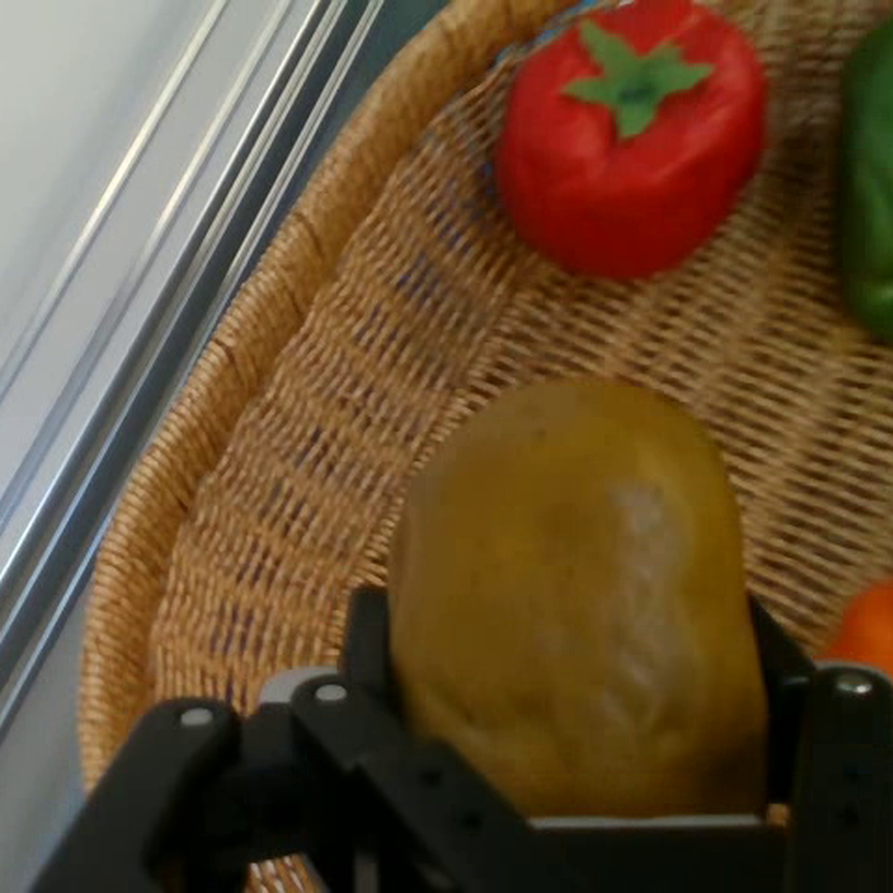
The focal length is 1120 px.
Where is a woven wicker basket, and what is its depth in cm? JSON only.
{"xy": [397, 306], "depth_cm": 35.7}
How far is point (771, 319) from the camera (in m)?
0.343
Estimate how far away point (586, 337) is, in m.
0.357
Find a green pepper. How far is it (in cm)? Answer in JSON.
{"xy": [884, 177], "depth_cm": 28.4}
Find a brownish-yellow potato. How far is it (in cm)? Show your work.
Pixel: (573, 650)
Opposite edges: (391, 607), (743, 592)
Span in pixels = sqrt((743 - 391)**2 + (607 - 592)**2) = 352 px
True span ~ 4.6 cm
Depth = focal length * true span / span in pixels = 1120 * 4.6 / 352 = 14.6 cm
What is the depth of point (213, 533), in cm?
32.2
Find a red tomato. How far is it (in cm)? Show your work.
Pixel: (607, 203)
Opposite edges: (501, 138), (763, 138)
Span in pixels = 763 - 501 = 262 px
True span ~ 7.2 cm
Depth = focal length * true span / span in pixels = 1120 * 7.2 / 262 = 30.8 cm
